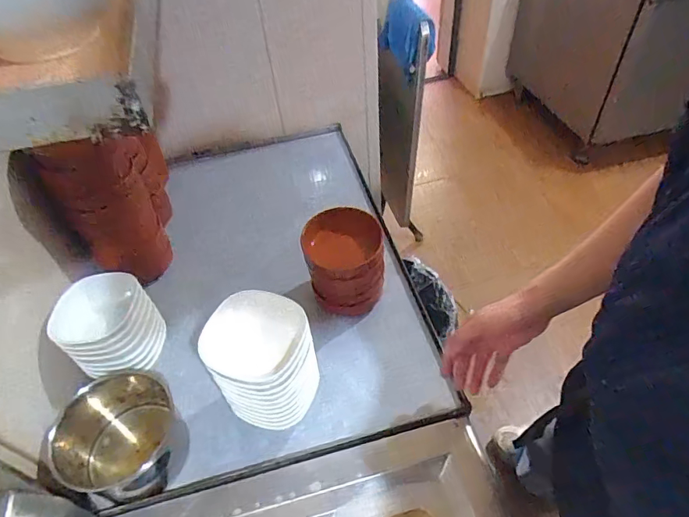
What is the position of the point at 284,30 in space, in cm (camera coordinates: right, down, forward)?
(-12.3, -47.0, 95.4)

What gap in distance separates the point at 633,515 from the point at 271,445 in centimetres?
41.3

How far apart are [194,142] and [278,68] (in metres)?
0.28

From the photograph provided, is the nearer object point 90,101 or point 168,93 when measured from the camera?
point 90,101

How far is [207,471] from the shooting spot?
1.904 feet

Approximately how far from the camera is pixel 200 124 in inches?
43.33

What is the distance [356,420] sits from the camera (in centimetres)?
61.6

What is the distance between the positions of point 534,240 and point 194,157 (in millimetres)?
1846

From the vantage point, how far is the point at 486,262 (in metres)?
2.11

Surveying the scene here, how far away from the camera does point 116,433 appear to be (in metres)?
0.60

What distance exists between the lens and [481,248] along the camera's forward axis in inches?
82.80

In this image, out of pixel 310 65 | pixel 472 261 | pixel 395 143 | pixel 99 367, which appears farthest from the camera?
pixel 472 261

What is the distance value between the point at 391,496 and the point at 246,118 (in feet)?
3.08

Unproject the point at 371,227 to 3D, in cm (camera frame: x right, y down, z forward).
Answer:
(4.1, -4.6, 68.6)

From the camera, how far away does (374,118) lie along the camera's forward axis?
120.4cm

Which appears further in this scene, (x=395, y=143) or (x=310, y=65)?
(x=395, y=143)

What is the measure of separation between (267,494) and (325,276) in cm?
28.2

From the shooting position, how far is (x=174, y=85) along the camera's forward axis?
93.0 centimetres

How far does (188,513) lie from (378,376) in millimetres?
288

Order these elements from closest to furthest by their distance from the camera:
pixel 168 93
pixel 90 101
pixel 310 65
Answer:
pixel 90 101
pixel 168 93
pixel 310 65

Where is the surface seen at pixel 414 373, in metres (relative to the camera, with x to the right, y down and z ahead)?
(0.100, 0.163, 0.654)

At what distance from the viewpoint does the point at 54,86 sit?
0.20 metres

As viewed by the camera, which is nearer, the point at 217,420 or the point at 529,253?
the point at 217,420
